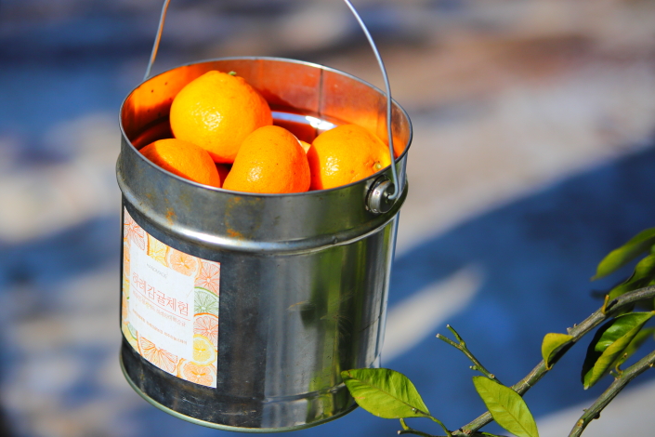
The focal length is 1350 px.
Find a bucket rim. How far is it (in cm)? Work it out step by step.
Pixel: (264, 195)
Opposite edges: (119, 120), (412, 137)
Apparent size = sqrt((412 - 119)^2 + (137 - 120)^2) = 293 px
Physical size ≈ 19.3 cm
Depth = focal length * physical size / apparent size = 1350 * 19.3 / 293 = 88.9 cm
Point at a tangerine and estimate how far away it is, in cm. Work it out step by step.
Pixel: (218, 113)
Opposite edges: (169, 118), (270, 109)
Apparent size = sqrt((270 - 169)^2 + (118 - 109)^2) = 101 px
Physical size ≈ 7.3 cm
Depth = focal length * physical size / apparent size = 1350 * 7.3 / 101 = 97.6 cm
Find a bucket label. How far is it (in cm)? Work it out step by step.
Pixel: (170, 306)
Opposite edges: (124, 209), (202, 384)
Apparent size = sqrt((202 - 124)^2 + (384 - 209)^2) = 192 px
Physical size ≈ 13.1 cm
Depth = focal length * physical size / apparent size = 1350 * 13.1 / 192 = 92.1 cm
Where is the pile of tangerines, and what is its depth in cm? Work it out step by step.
Pixel: (256, 144)
Opposite edges: (169, 124), (388, 165)
Apparent size = sqrt((388 - 169)^2 + (165 - 124)^2) = 223 px
Physical size ≈ 15.7 cm
Depth = focal length * physical size / apparent size = 1350 * 15.7 / 223 = 95.0 cm
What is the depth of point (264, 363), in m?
0.92
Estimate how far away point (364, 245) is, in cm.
92.1
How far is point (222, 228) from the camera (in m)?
0.88
